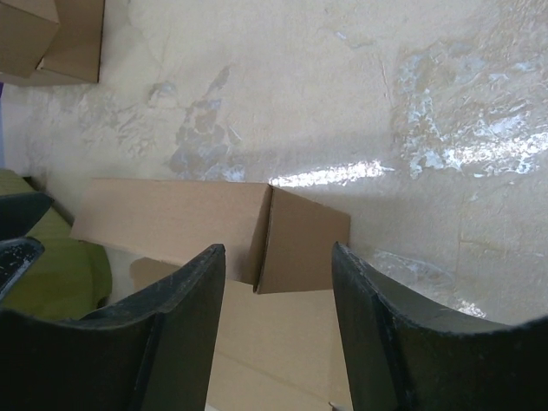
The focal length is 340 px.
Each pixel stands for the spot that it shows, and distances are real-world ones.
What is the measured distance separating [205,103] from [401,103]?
0.179m

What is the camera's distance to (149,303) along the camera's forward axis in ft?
0.271

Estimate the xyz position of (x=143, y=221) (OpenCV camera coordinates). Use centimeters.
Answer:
(-7.9, 1.0, 20.8)

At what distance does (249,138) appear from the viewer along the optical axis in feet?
0.942

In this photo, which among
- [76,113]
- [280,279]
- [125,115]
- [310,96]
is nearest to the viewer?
[280,279]

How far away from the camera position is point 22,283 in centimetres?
34.2

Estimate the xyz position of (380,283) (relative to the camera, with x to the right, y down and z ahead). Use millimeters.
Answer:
(30, 22, 96)

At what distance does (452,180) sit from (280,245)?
0.111 m

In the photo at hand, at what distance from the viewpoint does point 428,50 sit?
0.203 metres

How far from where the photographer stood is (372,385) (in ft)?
0.270

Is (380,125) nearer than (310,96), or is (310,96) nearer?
(380,125)

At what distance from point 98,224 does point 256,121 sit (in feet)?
0.468

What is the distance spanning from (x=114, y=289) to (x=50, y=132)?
273 mm

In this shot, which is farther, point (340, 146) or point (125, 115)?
point (125, 115)

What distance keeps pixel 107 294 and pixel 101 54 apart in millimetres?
299

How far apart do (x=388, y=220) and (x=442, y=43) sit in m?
0.110

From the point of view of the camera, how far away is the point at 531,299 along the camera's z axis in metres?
0.175

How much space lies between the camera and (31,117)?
1.832 ft

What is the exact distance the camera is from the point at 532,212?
0.174 m

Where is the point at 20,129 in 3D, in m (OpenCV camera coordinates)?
(-0.435, -0.130, 0.588)

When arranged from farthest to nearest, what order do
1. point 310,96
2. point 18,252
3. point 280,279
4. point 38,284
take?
point 38,284, point 310,96, point 18,252, point 280,279

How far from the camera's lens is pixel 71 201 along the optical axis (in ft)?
1.578

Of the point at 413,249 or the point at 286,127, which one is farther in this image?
the point at 286,127
